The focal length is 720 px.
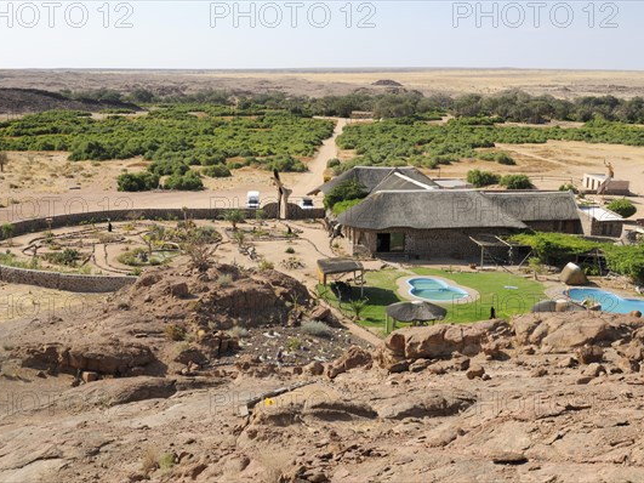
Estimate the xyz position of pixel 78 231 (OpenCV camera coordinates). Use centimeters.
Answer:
(-1124, -48, 3342)

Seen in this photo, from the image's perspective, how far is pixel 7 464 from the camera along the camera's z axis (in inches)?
459

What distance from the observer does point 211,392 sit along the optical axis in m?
14.8

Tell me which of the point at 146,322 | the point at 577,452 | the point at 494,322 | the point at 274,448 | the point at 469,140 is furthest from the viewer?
the point at 469,140

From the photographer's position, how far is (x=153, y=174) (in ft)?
160

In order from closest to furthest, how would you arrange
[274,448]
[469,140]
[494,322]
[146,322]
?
1. [274,448]
2. [494,322]
3. [146,322]
4. [469,140]

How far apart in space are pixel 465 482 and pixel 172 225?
95.1 ft

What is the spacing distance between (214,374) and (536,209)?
1924 centimetres

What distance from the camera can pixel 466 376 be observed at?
1307 cm

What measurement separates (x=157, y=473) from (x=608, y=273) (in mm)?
21169

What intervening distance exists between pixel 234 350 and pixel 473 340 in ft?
22.0

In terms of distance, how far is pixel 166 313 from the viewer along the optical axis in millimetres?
19915

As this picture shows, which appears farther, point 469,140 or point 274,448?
point 469,140

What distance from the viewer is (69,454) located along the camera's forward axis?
1144 cm

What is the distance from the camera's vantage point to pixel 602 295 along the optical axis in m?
24.5

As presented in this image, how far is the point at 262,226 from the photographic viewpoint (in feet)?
116

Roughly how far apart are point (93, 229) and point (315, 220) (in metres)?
10.9

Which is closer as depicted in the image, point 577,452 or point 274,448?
point 577,452

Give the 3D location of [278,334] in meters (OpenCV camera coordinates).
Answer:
(-1.20, 2.54, 19.82)

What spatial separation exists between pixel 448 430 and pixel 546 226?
23.0 metres

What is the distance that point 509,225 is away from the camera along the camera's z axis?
1167 inches

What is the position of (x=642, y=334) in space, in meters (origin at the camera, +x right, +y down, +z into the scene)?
(5.79, 1.68, 13.01)

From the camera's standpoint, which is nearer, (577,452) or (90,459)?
(577,452)
